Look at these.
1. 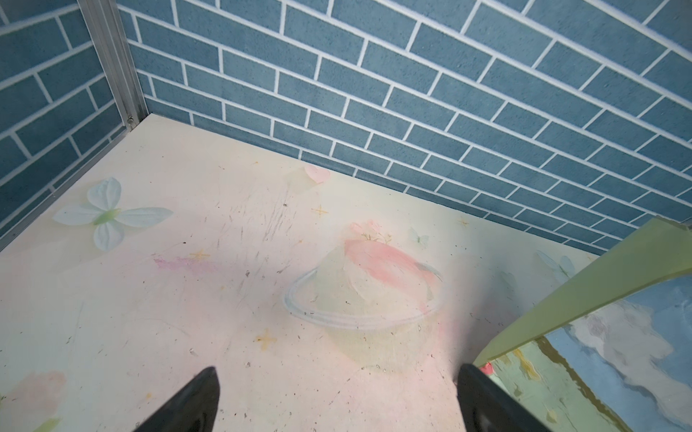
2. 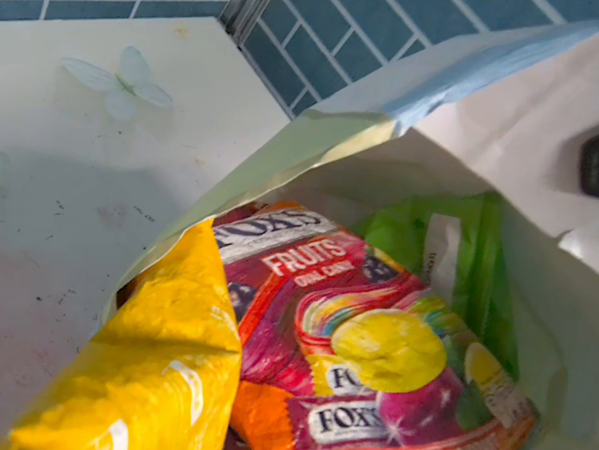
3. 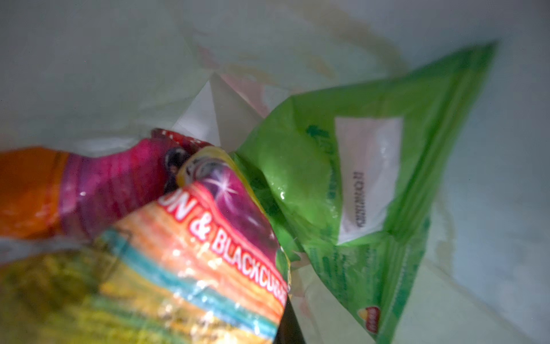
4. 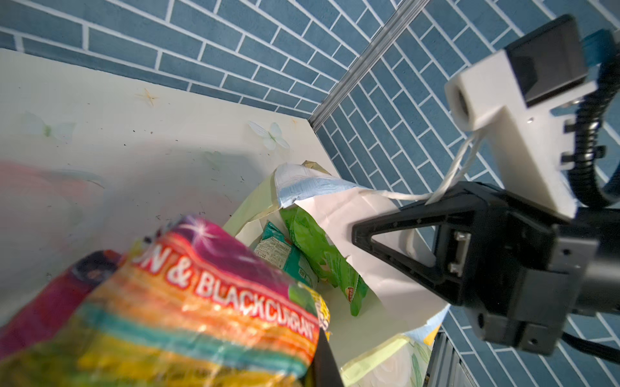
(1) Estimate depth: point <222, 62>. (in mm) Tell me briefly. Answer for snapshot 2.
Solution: Along the camera's viewing axis, point <222, 62> is 632 mm out.
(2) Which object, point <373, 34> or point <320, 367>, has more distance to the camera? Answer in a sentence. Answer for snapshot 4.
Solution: Given point <373, 34> and point <320, 367>, the farther one from the lens is point <373, 34>.
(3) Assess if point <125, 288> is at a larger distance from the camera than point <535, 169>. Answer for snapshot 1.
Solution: no
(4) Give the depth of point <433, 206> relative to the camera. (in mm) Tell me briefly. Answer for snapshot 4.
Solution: Point <433, 206> has a depth from the camera of 146 mm.
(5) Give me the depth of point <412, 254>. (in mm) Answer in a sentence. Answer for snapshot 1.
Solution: From the look of it, point <412, 254> is 434 mm from the camera.
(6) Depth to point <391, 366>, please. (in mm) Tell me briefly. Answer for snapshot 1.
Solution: Looking through the camera, point <391, 366> is about 312 mm away.
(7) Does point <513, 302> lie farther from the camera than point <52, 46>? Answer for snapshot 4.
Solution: no
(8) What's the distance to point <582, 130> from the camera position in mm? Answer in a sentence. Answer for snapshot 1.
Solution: The distance between the camera and point <582, 130> comes out to 426 mm.
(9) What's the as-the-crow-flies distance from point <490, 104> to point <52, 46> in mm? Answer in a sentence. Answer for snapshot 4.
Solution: Measured point to point, point <490, 104> and point <52, 46> are 492 mm apart.
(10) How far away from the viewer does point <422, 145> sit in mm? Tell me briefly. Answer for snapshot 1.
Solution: The distance between the lens and point <422, 145> is 471 mm.
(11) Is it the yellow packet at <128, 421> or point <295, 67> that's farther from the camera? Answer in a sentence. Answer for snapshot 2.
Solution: Of the yellow packet at <128, 421> and point <295, 67>, the one sitting further away is point <295, 67>.
